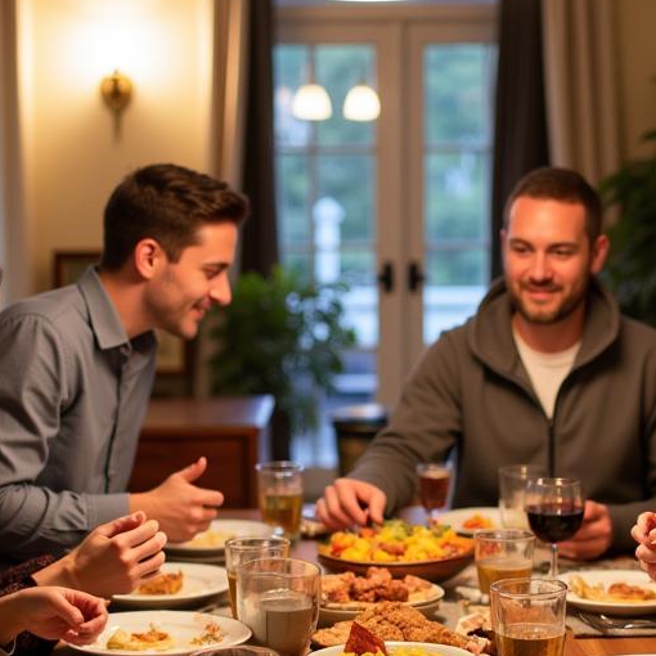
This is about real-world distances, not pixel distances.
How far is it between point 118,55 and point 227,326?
4.40 ft

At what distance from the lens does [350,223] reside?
7376mm

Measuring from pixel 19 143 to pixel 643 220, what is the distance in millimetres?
2812

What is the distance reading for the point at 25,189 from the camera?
6.69 meters

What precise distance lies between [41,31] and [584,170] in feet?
8.39

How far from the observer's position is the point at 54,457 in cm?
310

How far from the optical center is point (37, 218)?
271 inches

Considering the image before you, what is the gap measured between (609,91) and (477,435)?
3.57 m

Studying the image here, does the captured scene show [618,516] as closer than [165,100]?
Yes

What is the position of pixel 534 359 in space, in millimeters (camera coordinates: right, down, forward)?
(498, 76, 3496)

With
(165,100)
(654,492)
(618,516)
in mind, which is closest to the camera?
(618,516)

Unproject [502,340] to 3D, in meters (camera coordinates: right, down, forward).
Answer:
(0.42, 0.03, 3.49)

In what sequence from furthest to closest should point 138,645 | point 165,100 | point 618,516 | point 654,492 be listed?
1. point 165,100
2. point 654,492
3. point 618,516
4. point 138,645

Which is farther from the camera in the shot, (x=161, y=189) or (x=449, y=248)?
(x=449, y=248)

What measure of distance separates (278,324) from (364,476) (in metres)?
3.39

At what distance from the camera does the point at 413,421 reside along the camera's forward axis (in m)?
3.47

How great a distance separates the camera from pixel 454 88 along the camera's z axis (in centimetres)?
739

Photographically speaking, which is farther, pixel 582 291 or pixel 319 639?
pixel 582 291

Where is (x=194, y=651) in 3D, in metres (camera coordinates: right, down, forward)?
(-0.16, 0.38, 1.71)

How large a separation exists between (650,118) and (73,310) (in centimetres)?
428

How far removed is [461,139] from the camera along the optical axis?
7.36m

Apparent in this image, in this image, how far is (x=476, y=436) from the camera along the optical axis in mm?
3426

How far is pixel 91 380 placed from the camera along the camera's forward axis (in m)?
3.10
